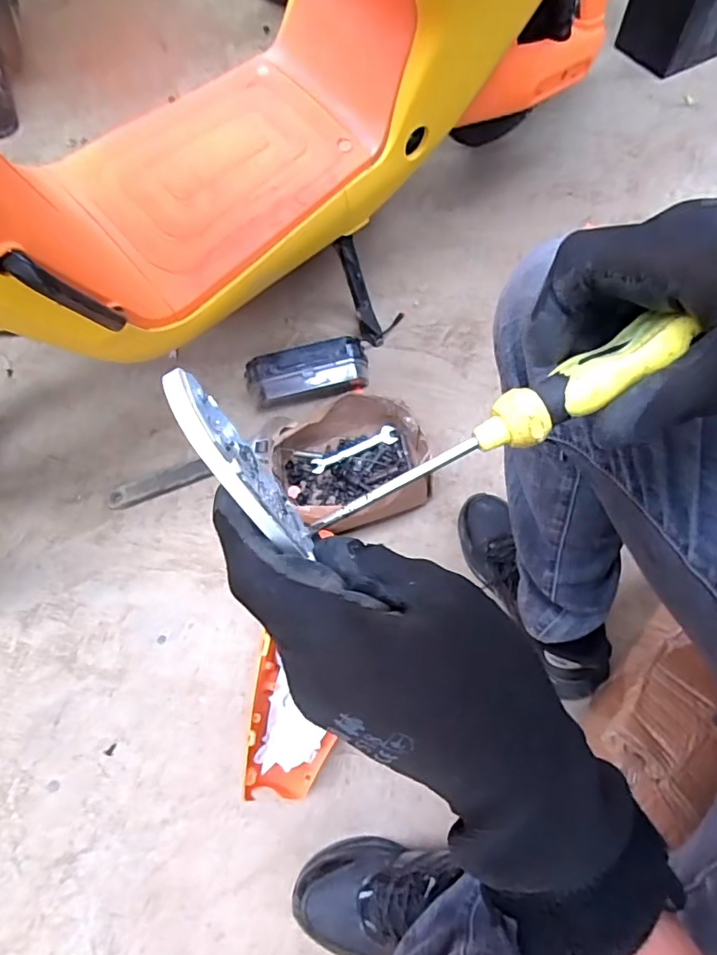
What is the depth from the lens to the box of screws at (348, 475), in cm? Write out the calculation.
Opposite edges: (289, 498), (421, 431)
Physical size across the view ≈ 20.7 cm
Size in pixels = √((421 - 289)² + (498 - 431)²) = 148 px
Focal length ≈ 530 px
Depth = focal length × physical size / size in pixels = 530 × 20.7 / 148 = 74.1 cm
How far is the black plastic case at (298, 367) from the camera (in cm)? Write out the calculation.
Opposite edges: (247, 386), (367, 358)
Physical size across the view ≈ 19.4 cm
Size in pixels = √((367 - 247)² + (386 - 358)²) = 123 px
Depth = focal length × physical size / size in pixels = 530 × 19.4 / 123 = 83.6 cm
